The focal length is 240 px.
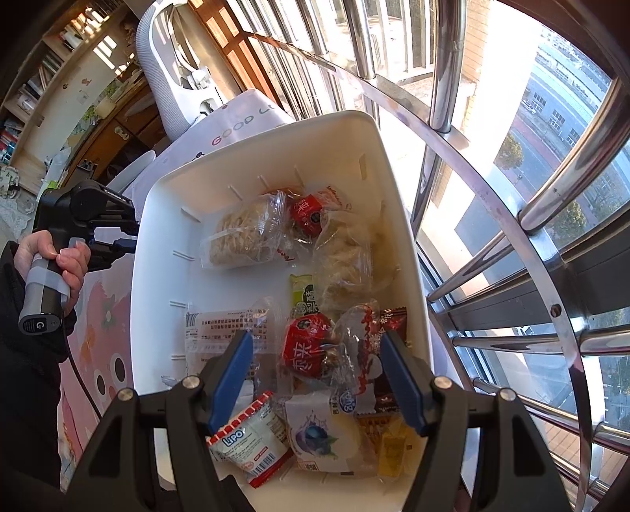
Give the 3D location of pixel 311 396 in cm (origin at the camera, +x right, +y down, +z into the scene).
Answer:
(-0.4, 9.0, 15.8)

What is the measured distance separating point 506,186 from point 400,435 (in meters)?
0.207

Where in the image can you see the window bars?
(445, 63)

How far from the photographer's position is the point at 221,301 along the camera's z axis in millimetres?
250

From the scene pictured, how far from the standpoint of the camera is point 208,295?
0.256m

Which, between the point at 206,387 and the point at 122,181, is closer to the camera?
the point at 206,387

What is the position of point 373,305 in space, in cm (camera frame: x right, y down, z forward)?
(4.0, 2.4, 16.5)

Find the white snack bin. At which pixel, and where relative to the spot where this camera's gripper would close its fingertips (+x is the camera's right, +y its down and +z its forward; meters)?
(276, 150), offset (-0.039, -0.152, 0.078)

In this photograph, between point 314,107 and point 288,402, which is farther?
point 314,107

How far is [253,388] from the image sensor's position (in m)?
0.172

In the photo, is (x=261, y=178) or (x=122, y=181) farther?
(x=122, y=181)

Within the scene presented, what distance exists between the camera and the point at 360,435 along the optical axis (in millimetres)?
143

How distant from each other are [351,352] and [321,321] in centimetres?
3.1

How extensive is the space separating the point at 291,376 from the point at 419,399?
12.3 cm

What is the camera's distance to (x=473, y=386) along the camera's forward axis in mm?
410

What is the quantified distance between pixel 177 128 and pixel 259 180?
0.428m

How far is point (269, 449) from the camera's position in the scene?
0.158m

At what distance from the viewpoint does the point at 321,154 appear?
21.6cm

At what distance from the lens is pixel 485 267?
226 mm
